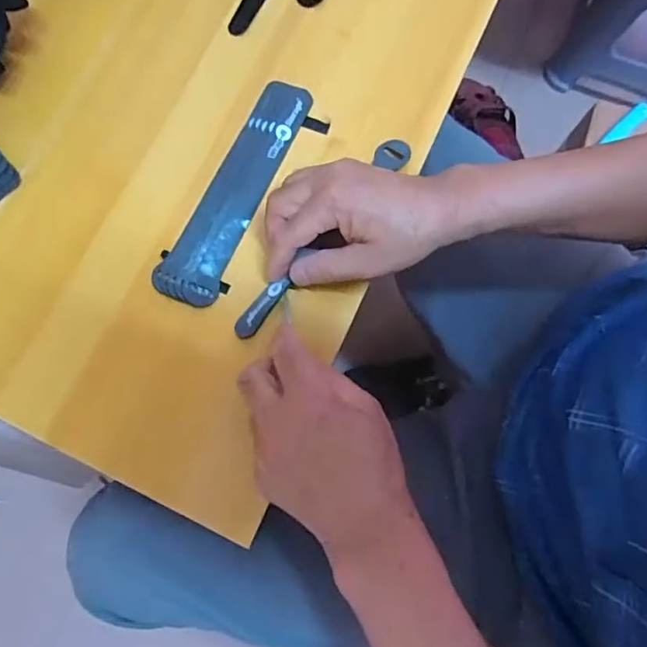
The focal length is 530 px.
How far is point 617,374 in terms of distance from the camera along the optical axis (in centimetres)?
32.9

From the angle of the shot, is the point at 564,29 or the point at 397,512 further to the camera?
the point at 564,29

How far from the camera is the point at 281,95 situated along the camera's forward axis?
43.0 centimetres

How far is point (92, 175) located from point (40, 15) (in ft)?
0.55

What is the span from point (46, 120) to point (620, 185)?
0.44 metres

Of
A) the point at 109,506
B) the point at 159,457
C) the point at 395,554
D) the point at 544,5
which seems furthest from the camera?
the point at 544,5

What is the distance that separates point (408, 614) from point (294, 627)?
12.2 centimetres

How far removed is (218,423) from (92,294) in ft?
0.45

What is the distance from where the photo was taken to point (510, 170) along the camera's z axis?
361mm

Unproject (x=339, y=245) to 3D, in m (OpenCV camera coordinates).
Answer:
(0.011, -0.056, 0.374)

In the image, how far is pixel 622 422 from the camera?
306mm

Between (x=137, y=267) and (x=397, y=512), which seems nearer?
(x=397, y=512)

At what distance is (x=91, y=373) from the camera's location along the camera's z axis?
385 mm

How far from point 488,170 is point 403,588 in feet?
0.88

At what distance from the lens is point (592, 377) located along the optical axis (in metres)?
0.34

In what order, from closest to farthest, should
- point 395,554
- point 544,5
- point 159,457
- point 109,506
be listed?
point 395,554 → point 159,457 → point 109,506 → point 544,5

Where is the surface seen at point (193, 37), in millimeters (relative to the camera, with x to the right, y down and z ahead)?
(-115, -252, 450)

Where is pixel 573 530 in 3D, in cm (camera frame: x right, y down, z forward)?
(15.1, 12.5, 33.3)

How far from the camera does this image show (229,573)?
1.289 feet

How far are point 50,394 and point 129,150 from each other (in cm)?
20.5

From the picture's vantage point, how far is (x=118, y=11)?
45.4 cm

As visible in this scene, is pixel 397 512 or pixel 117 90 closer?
pixel 397 512

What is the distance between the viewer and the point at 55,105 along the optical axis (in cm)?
43.7
